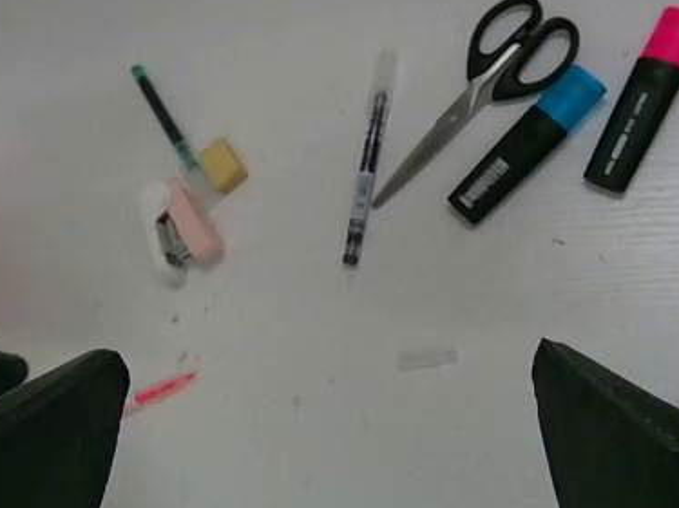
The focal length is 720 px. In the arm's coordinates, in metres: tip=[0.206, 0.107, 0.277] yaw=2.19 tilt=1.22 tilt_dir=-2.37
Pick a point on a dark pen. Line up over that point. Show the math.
Dark pen: pixel (364, 159)
Where the gripper would land: (535, 443)
Error right in the picture ≈ -0.086 m
Error up in the picture ≈ 0.173 m
Picture right, in the arm's axes = (cos(yaw), sin(yaw)) = (cos(2.19), sin(2.19)) = (-0.580, 0.814)
Picture up, in the arm's axes = (-sin(yaw), cos(yaw)) = (-0.814, -0.580)
Move = error right × picture right + error up × picture up = -0.086 × (-0.580, 0.814) + 0.173 × (-0.814, -0.580) = (-0.091, -0.170) m
New position = tip + move = (0.206, 0.107) + (-0.091, -0.170) = (0.115, -0.063) m
Length of the move = √((-0.091)² + (-0.170)²) = 0.193 m
Lined up before moving (within 0.02 m)? 0.193 ≥ 0.02, so no
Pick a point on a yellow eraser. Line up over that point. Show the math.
Yellow eraser: pixel (221, 163)
Where the gripper would land: (535, 443)
Error right in the picture ≈ -0.187 m
Error up in the picture ≈ 0.187 m
Picture right, in the arm's axes = (cos(yaw), sin(yaw)) = (cos(2.19), sin(2.19)) = (-0.580, 0.814)
Picture up, in the arm's axes = (-sin(yaw), cos(yaw)) = (-0.814, -0.580)
Move = error right × picture right + error up × picture up = -0.187 × (-0.580, 0.814) + 0.187 × (-0.814, -0.580) = (-0.044, -0.261) m
New position = tip + move = (0.206, 0.107) + (-0.044, -0.261) = (0.162, -0.154) m
Length of the move = √((-0.044)² + (-0.261)²) = 0.265 m
Lined up before moving (within 0.02 m)? 0.265 ≥ 0.02, so no
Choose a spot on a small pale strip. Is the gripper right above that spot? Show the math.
Small pale strip: pixel (428, 358)
Where the gripper would land: (535, 443)
Error right in the picture ≈ -0.055 m
Error up in the picture ≈ 0.048 m
Picture right, in the arm's axes = (cos(yaw), sin(yaw)) = (cos(2.19), sin(2.19)) = (-0.580, 0.814)
Picture up, in the arm's axes = (-sin(yaw), cos(yaw)) = (-0.814, -0.580)
Move = error right × picture right + error up × picture up = -0.055 × (-0.580, 0.814) + 0.048 × (-0.814, -0.580) = (-0.007, -0.073) m
New position = tip + move = (0.206, 0.107) + (-0.007, -0.073) = (0.199, 0.034) m
Length of the move = √((-0.007)² + (-0.073)²) = 0.073 m
Lined up (within 0.02 m)? 0.073 ≥ 0.02, so no
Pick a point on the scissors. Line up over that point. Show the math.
Scissors: pixel (486, 84)
Where the gripper would land: (535, 443)
Error right in the picture ≈ -0.008 m
Error up in the picture ≈ 0.209 m
Picture right, in the arm's axes = (cos(yaw), sin(yaw)) = (cos(2.19), sin(2.19)) = (-0.580, 0.814)
Picture up, in the arm's axes = (-sin(yaw), cos(yaw)) = (-0.814, -0.580)
Move = error right × picture right + error up × picture up = -0.008 × (-0.580, 0.814) + 0.209 × (-0.814, -0.580) = (-0.165, -0.128) m
New position = tip + move = (0.206, 0.107) + (-0.165, -0.128) = (0.041, -0.021) m
Length of the move = √((-0.165)² + (-0.128)²) = 0.209 m
Lined up before moving (within 0.02 m)? 0.209 ≥ 0.02, so no
